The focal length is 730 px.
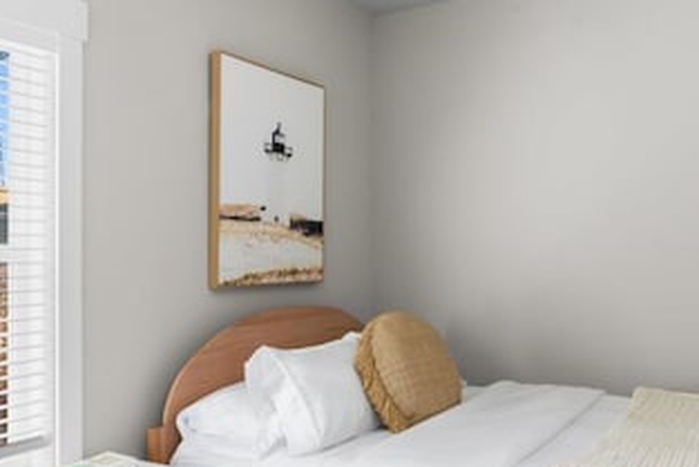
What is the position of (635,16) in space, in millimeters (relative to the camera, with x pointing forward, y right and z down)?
(3440, 1406, -1064)

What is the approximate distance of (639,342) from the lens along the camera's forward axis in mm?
3446

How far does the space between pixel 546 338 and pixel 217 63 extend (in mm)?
2109

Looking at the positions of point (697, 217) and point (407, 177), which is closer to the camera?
point (697, 217)

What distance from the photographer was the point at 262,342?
3.27m

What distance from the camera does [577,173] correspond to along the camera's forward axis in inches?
143

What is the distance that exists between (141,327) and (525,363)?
6.48 ft

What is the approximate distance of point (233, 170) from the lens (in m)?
3.26

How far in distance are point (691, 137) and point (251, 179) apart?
2076 mm

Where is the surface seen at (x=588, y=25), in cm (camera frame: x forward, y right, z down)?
(358, 122, -106)

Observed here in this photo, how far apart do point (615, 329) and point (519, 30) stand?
5.40 feet

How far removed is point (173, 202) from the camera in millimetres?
3000

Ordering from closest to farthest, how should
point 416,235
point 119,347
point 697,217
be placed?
point 119,347 < point 697,217 < point 416,235

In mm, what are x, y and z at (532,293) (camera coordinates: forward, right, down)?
(3759, 972, 318)

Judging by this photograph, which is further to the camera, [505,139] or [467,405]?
[505,139]

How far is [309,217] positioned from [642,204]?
1665 mm

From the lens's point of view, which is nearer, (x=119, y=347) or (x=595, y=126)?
(x=119, y=347)

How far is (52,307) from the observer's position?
254 cm

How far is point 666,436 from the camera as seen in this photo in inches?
93.9

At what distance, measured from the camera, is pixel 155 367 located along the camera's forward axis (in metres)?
2.92

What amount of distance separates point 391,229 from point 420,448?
6.45ft

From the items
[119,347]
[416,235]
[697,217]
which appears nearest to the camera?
[119,347]

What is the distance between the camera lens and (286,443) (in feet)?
8.41
